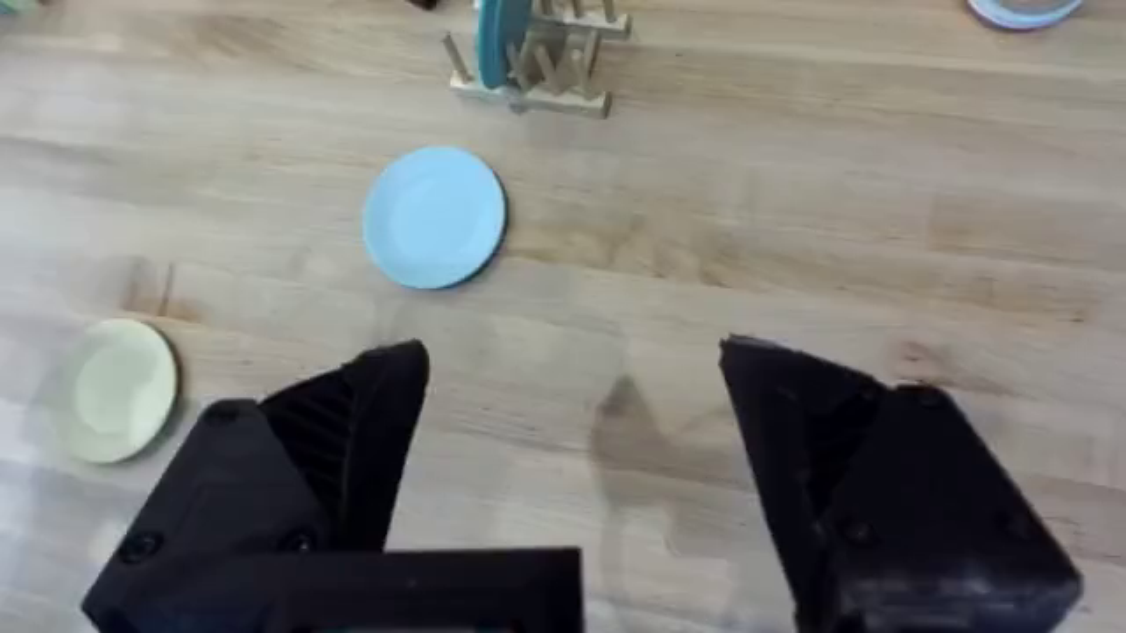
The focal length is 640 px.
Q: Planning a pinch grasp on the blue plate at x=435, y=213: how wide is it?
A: 4.6 inches
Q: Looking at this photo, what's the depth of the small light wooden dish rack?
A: 19.4 inches
